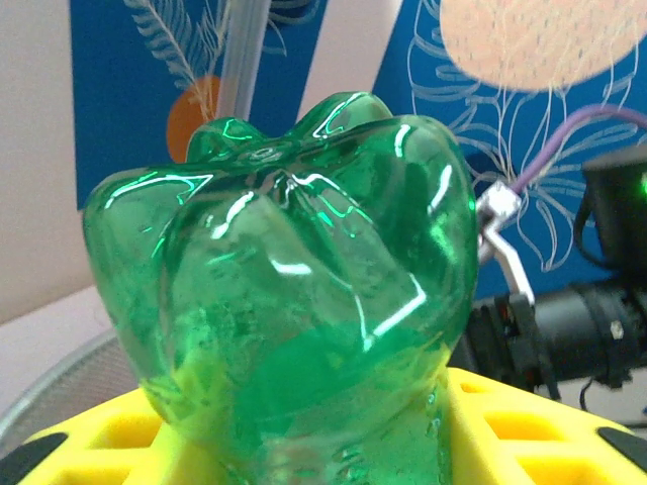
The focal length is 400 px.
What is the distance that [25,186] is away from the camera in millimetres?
482

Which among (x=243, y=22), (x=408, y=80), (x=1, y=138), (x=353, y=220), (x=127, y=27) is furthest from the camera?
(x=243, y=22)

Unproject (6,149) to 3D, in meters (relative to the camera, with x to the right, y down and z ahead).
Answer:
(-0.360, -0.105, 0.446)

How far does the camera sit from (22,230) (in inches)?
19.88

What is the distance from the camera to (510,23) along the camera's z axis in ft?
1.585

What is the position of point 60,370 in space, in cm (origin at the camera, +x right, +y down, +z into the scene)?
(-13.7, 6.7, 20.4)

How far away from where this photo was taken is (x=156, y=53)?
547 mm

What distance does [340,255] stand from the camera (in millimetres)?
64

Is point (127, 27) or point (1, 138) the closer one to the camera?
point (1, 138)

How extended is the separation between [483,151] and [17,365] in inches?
26.10

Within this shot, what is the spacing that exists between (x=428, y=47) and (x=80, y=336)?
0.622m

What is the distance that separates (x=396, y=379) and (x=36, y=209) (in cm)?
58.9

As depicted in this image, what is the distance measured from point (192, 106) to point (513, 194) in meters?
0.559

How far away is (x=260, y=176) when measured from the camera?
71 mm

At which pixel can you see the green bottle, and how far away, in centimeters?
(283,293), 5.9 centimeters

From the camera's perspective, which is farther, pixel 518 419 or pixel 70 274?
pixel 70 274

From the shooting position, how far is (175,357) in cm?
6.0

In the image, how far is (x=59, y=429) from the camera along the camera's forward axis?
0.217 ft
